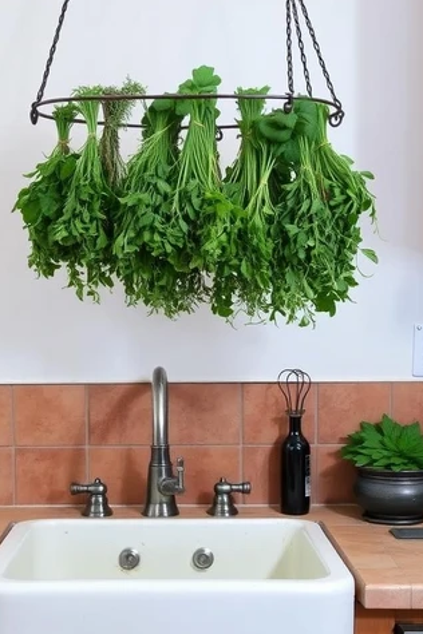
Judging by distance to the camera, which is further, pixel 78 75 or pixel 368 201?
pixel 78 75

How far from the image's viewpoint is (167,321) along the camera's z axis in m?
2.38

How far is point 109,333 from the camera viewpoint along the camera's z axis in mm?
2371

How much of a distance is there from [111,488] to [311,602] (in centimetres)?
73

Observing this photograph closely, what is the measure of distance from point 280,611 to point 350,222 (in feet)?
2.25

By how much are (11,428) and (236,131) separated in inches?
33.4

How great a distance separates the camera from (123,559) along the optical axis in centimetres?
218

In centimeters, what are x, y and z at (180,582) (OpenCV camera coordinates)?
(-5, 45, 176)

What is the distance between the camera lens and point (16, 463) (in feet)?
7.69

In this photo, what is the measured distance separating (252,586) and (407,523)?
0.55m

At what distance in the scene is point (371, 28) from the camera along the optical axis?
2.39m

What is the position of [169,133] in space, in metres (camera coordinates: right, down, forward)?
(-0.08, -0.33, 1.88)

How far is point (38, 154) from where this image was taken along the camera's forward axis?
2.36 metres

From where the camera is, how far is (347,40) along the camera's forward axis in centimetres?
239

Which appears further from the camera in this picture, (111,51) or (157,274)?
(111,51)

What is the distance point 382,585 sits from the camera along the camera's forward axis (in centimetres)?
180

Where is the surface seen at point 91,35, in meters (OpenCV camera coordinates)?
(-0.27, -0.62, 2.35)

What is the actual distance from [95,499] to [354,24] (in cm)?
119

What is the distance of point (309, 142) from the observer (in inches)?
72.8

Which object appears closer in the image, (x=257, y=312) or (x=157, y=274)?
(x=157, y=274)

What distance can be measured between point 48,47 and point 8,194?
0.33 m
